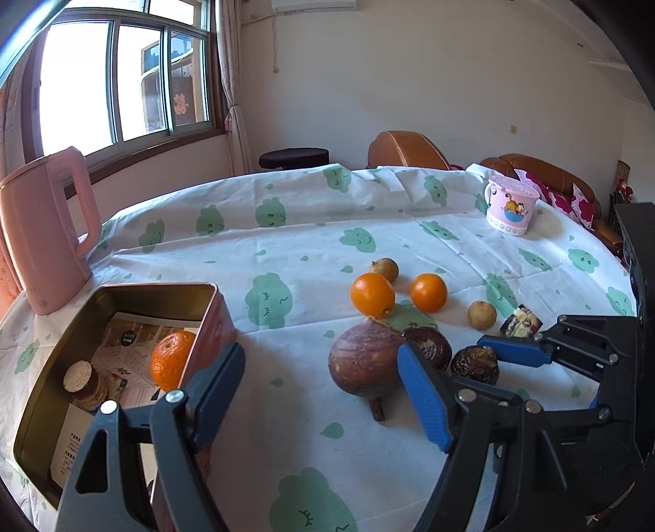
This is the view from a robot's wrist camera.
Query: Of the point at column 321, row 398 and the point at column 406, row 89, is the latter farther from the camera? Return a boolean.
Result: True
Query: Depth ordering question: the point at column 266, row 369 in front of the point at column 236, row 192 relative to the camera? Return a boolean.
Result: True
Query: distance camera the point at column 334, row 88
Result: Roughly 183.0 cm.
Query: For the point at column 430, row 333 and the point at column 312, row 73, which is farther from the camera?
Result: The point at column 312, row 73.
